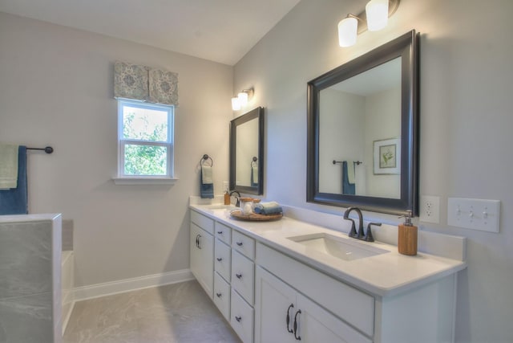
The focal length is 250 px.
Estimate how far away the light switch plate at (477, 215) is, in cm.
100.1
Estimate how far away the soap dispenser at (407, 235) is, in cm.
110.7
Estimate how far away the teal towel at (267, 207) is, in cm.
195.8
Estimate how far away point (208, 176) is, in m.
2.87
